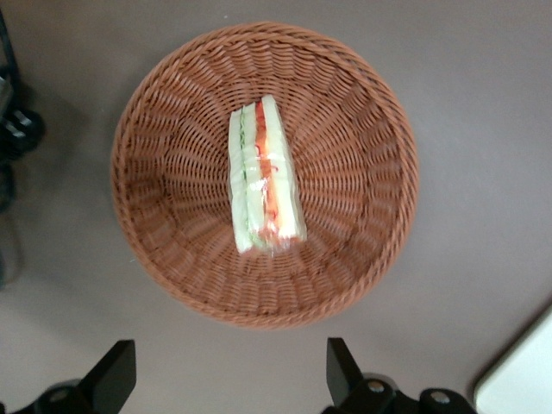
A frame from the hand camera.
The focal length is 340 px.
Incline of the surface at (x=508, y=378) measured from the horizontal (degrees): 2 degrees
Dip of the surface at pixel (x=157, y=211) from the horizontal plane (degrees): 56 degrees
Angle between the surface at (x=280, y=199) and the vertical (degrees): 51 degrees
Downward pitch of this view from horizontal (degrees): 77 degrees
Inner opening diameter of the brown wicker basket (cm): 27 cm
